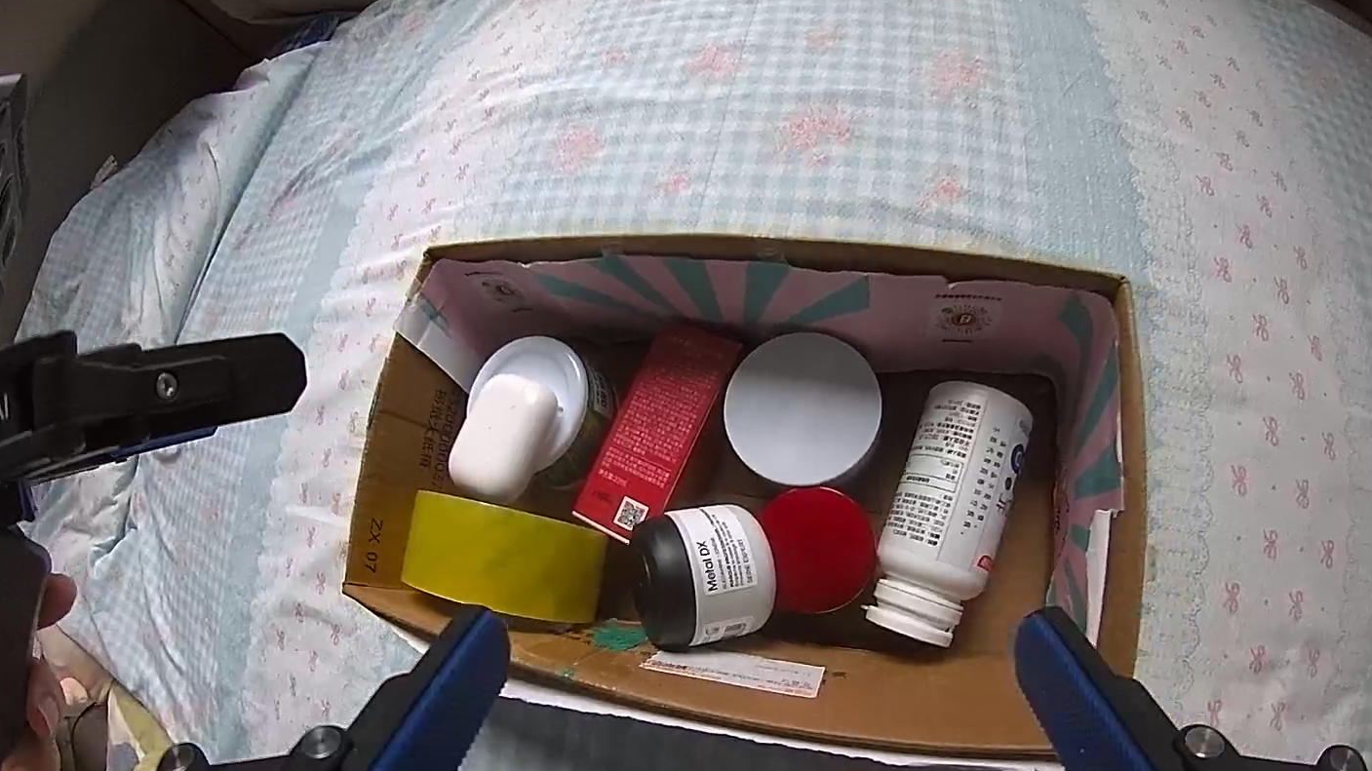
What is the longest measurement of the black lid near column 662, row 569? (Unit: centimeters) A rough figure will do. Roughly 5 centimetres.
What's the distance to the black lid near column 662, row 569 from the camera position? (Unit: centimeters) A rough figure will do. It's 21 centimetres away.
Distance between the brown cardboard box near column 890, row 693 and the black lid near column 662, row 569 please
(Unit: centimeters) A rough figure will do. Around 9 centimetres.
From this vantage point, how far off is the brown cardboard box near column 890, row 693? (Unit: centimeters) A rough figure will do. Approximately 20 centimetres.
